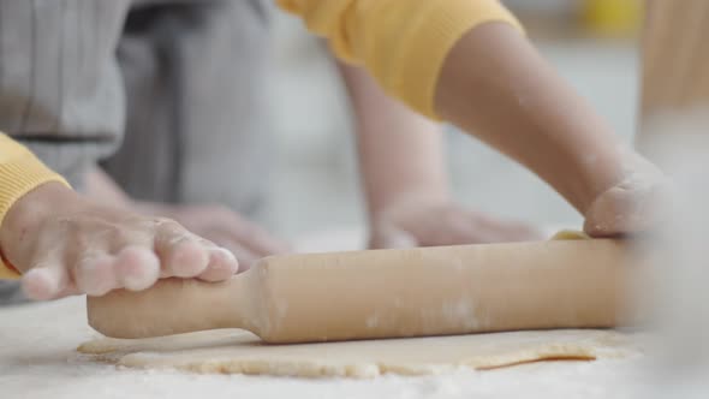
Q: How big is the rolled dough located at (357, 353) along its longest side? (Unit: inches)
A: 12.3 inches
Q: 0.84 inches wide hole, the wooden rolling pin pass or not
A: no
Q: How far is the wooden rolling pin from me, looking through this camera? (Unit: inches)
A: 31.3 inches
Q: Depth reading at the rolled dough located at (357, 353)? (Unit: inches)
A: 30.5 inches
